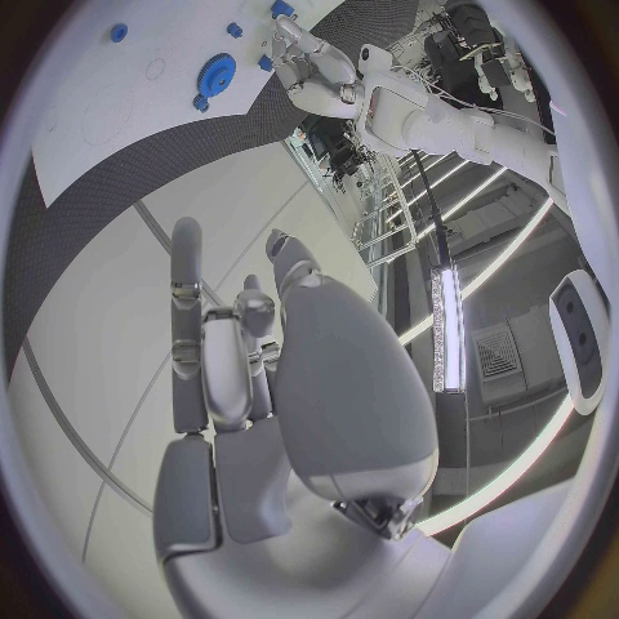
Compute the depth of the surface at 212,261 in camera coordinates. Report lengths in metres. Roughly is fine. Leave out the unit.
1.11
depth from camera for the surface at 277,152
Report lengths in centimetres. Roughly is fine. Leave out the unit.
122
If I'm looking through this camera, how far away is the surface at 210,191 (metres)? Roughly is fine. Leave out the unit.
1.07
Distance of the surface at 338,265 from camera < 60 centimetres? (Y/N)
N
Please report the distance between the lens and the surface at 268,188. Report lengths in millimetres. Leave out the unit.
1223
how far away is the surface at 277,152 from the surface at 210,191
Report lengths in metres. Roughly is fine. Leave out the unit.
0.60
